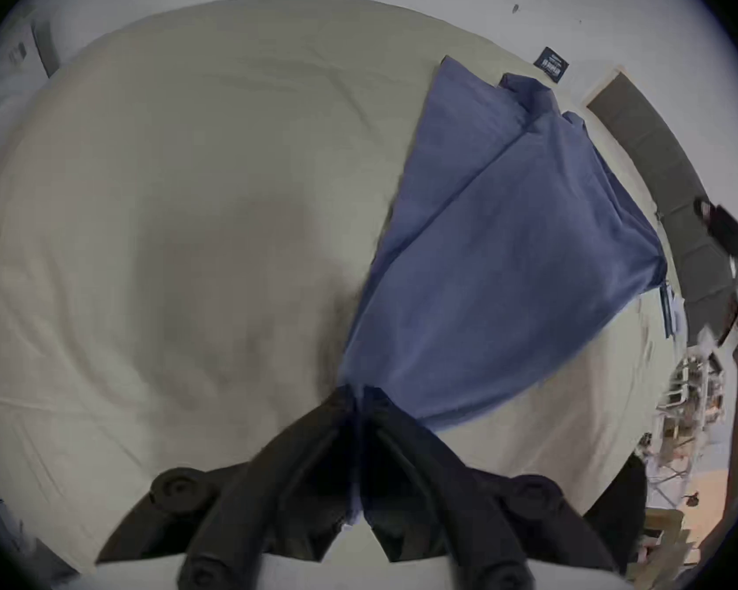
**Question:** Please identify which of point <322, 164> and point <394, 78> is nearest the camera.
**Answer:** Point <322, 164> sits closer.

**Question:** Please identify which of point <238, 295> and point <406, 461> is nearest the camera.
**Answer:** Point <406, 461> sits closer.

**Question:** Compute the depth of point <356, 92> in camera coordinates. Use inches. A rough figure will do.
**Answer:** I'd estimate 7 in.

